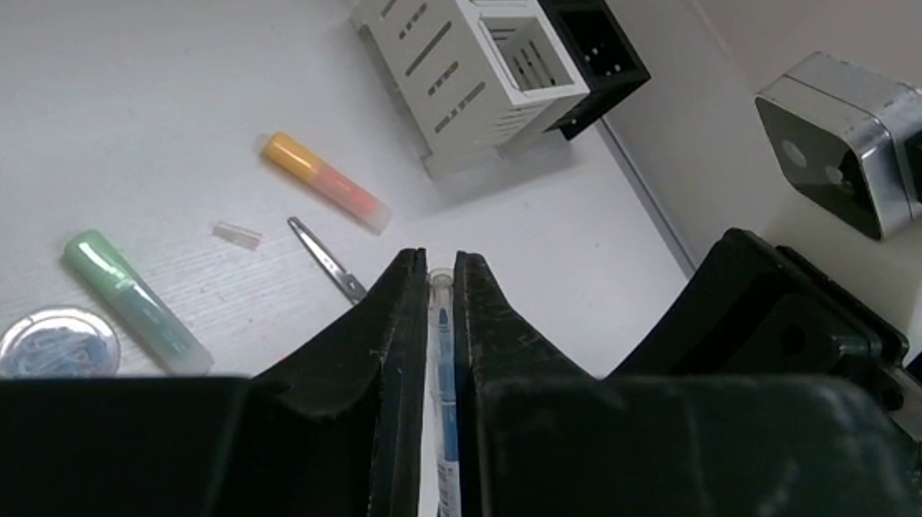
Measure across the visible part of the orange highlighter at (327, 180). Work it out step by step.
Real size ≈ 11.9 cm
Opposite edges: (268, 140), (388, 221)
Size in the image = sqrt((388 - 268)^2 + (221 - 140)^2) = 145 px
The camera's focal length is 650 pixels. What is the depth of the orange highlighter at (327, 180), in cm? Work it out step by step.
Distance = focal length * real size / size in the image = 650 * 11.9 / 145 = 53.3 cm
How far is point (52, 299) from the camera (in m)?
0.394
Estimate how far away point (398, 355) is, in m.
0.086
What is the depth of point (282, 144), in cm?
51.7
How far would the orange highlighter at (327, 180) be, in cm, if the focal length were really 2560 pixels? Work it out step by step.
Distance = focal length * real size / size in the image = 2560 * 11.9 / 145 = 210.1 cm
